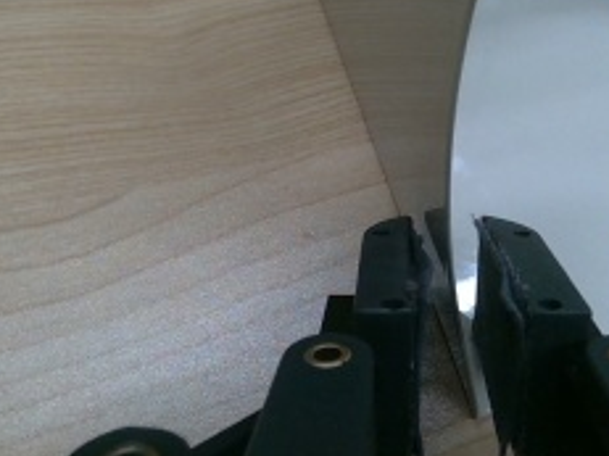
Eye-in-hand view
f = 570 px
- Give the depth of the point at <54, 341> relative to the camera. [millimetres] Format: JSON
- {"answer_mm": 113}
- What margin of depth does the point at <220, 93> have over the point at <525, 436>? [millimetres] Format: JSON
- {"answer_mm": 73}
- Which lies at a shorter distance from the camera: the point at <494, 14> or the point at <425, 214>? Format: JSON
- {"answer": "point at <425, 214>"}
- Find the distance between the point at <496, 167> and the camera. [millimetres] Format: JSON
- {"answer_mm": 129}
